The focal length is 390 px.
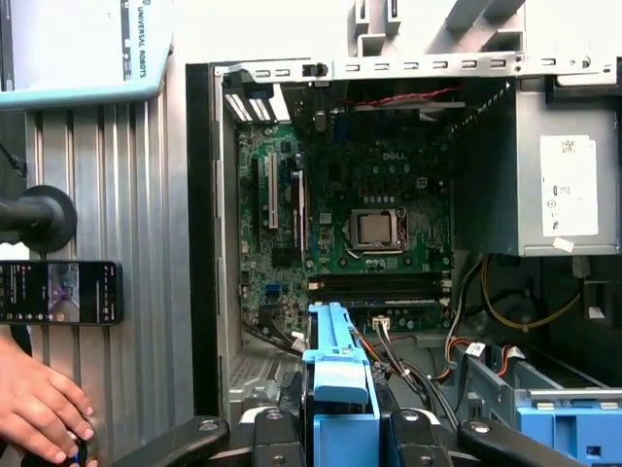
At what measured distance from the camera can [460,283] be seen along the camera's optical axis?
44.9 cm

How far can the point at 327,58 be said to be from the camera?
29.1 centimetres

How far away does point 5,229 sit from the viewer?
41.3 centimetres

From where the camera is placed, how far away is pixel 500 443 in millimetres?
98

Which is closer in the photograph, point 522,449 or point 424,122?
point 522,449

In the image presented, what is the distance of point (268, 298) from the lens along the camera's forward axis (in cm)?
44.6

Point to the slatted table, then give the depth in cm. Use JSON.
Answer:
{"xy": [147, 244], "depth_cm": 47.0}

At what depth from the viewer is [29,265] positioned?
0.47 meters

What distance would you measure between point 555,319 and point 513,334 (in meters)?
0.05

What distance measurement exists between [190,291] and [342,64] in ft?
0.68

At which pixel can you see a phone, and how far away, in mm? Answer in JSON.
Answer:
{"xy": [58, 293], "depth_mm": 464}

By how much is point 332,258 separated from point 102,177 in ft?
0.99

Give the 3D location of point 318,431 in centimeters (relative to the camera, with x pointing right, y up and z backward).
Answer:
(0.2, -6.0, -11.9)

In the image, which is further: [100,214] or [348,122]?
[100,214]

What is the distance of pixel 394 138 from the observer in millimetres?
441

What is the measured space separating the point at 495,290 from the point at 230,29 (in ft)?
1.46

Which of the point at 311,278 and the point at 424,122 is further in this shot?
the point at 311,278

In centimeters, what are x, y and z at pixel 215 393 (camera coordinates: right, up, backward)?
(-7.3, -11.9, -29.3)

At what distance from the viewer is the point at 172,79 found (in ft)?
1.53
